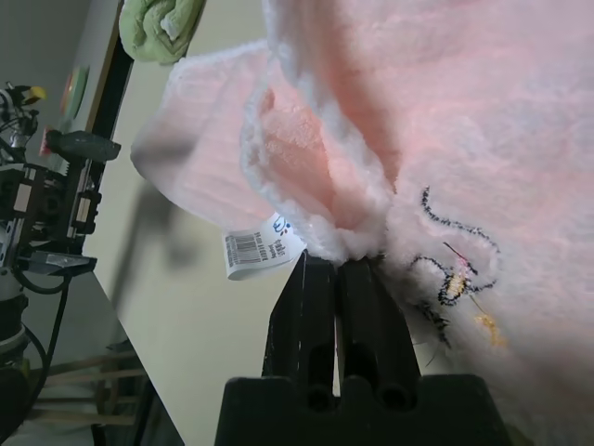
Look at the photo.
The actual distance between the point at 351,366 and the point at 234,334 is close to 5 inches.
Seen from the camera, the point at 549,389 lies at a depth of 4 inches.
The camera depth at the point at 388,320 is 3 inches.
